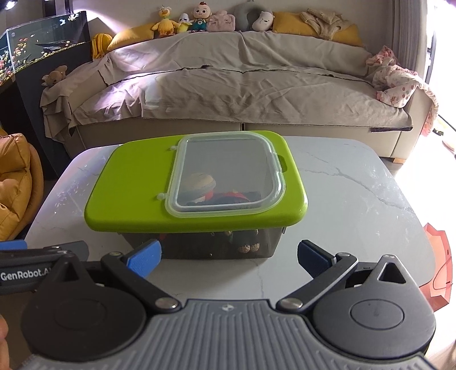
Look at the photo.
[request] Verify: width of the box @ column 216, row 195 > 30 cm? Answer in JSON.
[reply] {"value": false}
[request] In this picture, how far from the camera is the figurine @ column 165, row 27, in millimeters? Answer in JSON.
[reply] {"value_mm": 1196}
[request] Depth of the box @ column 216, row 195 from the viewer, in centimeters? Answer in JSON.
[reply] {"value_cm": 31.4}
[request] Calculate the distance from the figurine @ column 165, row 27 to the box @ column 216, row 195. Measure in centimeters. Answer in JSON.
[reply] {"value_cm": 159.9}
